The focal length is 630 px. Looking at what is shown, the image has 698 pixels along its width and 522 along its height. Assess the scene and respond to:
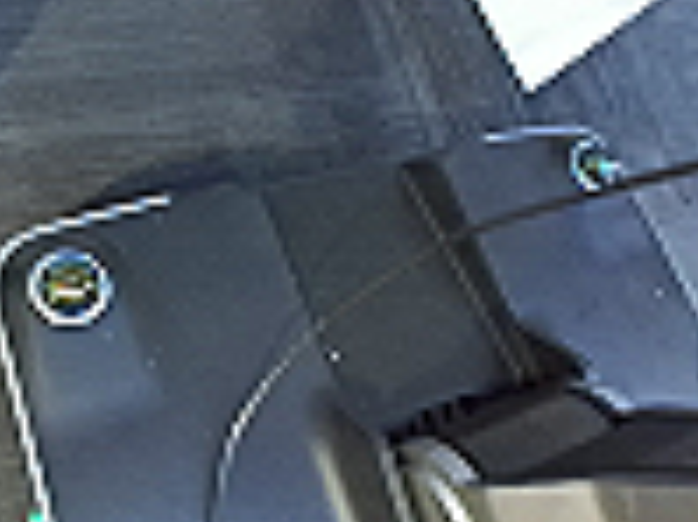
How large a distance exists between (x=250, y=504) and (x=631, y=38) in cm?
119.0

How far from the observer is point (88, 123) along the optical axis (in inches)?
29.70

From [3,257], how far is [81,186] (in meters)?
0.320

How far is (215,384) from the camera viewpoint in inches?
17.92

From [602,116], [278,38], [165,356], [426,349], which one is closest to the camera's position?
[165,356]

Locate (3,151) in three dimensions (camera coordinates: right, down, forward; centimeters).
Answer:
(-39.8, -12.7, 70.1)

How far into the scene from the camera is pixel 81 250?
45.1 centimetres

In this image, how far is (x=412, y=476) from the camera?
1.429 ft

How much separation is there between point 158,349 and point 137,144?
408mm

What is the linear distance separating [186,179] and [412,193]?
1.007 feet

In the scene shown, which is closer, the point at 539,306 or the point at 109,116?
the point at 539,306

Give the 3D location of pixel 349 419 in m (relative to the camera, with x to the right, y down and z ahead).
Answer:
(0.000, 0.120, 0.474)

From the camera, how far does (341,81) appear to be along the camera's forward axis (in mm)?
944

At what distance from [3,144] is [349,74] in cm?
49.0

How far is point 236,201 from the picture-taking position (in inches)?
20.60

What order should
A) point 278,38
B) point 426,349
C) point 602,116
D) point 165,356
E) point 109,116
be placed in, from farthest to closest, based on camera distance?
point 602,116
point 278,38
point 109,116
point 426,349
point 165,356

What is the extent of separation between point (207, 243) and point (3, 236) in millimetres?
325

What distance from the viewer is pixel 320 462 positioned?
46.0cm

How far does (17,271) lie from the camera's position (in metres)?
0.428

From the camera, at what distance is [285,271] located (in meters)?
0.516

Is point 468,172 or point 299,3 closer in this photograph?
point 468,172

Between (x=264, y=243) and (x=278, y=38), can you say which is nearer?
(x=264, y=243)

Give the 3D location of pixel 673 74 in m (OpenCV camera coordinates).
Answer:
(0.620, -0.358, 1.303)
